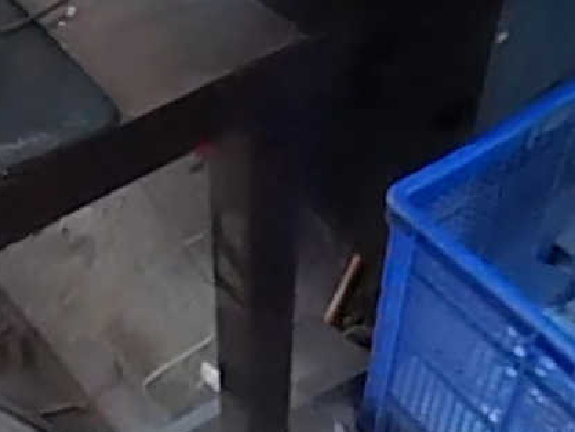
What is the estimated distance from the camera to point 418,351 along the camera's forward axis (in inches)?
58.19

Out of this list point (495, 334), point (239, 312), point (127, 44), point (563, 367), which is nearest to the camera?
point (127, 44)

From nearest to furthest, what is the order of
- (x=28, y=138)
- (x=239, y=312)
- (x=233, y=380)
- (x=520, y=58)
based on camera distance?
(x=28, y=138)
(x=239, y=312)
(x=233, y=380)
(x=520, y=58)

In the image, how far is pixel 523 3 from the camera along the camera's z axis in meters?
1.436

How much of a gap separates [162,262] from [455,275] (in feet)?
2.688

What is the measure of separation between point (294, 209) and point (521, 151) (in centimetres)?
40.2

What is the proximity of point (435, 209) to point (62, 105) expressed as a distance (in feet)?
2.595

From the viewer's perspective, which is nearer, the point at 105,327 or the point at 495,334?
the point at 495,334

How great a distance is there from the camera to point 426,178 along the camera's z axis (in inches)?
50.75

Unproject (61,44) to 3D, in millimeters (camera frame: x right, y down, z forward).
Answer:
(-148, -112, 668)

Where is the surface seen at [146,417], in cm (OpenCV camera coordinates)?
(-22.2, 31.8, 160.8)

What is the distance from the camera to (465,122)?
160.0cm

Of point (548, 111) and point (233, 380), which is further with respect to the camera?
point (548, 111)

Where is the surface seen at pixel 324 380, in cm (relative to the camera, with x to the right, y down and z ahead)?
(6.0, 26.6, 166.1)

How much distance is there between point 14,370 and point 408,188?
888 millimetres

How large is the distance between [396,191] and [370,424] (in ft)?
1.600

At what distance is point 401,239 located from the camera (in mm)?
1323

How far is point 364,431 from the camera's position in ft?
5.328

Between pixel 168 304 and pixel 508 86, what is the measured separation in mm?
785

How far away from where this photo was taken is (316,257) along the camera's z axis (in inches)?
72.13

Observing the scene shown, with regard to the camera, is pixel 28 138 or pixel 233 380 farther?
pixel 233 380

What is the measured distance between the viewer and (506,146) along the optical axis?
1384mm

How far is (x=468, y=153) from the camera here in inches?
52.34
